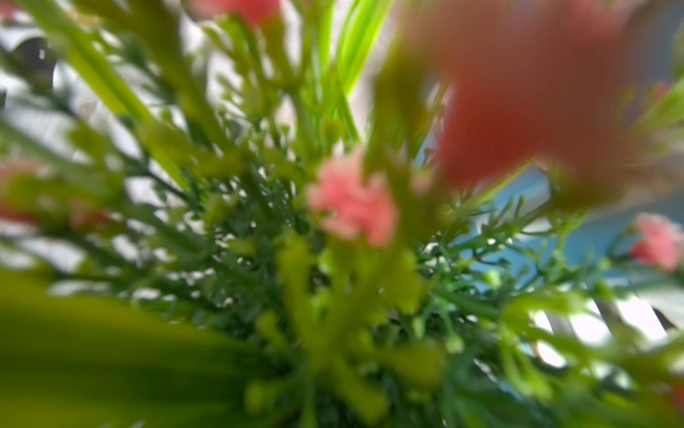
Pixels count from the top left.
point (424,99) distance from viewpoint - 0.04 m
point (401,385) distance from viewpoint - 0.05 m
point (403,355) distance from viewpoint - 0.05 m
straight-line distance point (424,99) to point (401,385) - 0.06 m
